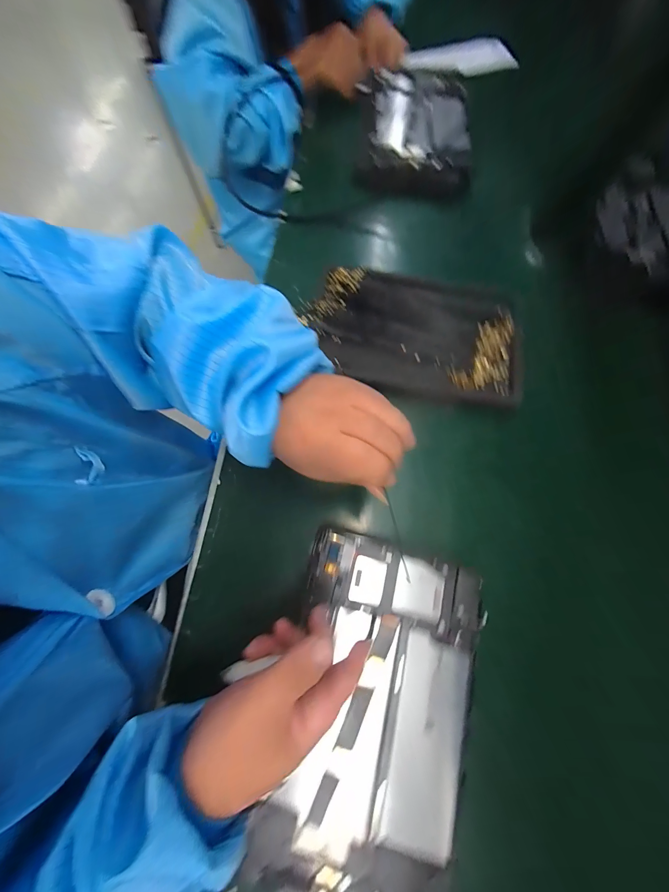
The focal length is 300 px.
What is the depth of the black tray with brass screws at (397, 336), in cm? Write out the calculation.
Endpoints: (299, 317), (520, 361)
True size ≈ 26.8 cm
Size in pixels = √((520 - 299)² + (361 - 317)²) = 225 px
Distance from the camera = focal length · true size / size in pixels = 300 · 26.8 / 225 = 35.7 cm
